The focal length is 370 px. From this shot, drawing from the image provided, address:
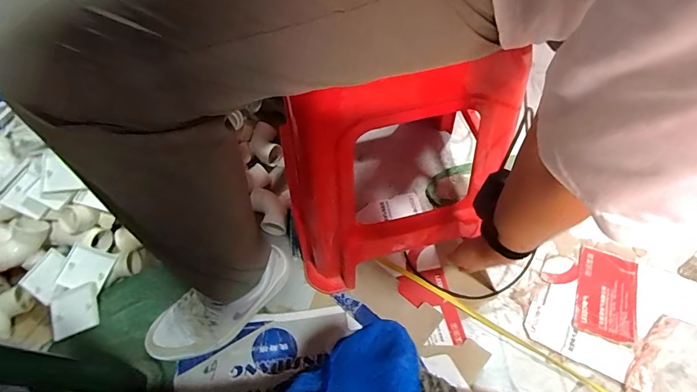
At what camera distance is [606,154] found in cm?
20.0

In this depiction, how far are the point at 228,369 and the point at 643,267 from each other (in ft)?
2.611

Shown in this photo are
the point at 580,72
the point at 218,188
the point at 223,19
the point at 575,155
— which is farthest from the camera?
the point at 218,188

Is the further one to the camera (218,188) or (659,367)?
(659,367)

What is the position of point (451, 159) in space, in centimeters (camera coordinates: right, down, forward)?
(24.7, -8.7, 88.7)

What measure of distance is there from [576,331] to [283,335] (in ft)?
1.715

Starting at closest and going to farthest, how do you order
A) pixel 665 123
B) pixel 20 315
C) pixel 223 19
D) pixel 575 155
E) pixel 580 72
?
pixel 665 123
pixel 580 72
pixel 575 155
pixel 223 19
pixel 20 315

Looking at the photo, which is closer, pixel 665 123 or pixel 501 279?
pixel 665 123

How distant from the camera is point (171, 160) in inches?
12.92

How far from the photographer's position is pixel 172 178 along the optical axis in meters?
0.348

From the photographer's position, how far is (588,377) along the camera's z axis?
622mm

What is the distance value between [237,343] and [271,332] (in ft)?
0.191

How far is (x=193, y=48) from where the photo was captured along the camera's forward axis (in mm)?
249

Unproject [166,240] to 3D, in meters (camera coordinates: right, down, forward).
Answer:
(-0.202, 0.049, 0.413)

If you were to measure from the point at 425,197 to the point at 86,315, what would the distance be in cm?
69.3

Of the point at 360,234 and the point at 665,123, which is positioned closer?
the point at 665,123

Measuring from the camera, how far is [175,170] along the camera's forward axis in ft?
1.118

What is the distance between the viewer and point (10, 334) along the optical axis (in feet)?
2.221

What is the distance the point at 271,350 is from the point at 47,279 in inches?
17.18

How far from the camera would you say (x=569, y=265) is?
73.0 centimetres

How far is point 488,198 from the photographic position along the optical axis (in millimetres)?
469

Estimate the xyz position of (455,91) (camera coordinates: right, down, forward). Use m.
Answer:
(0.124, -0.121, 0.431)

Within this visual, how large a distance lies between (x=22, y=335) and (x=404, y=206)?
76.7 cm
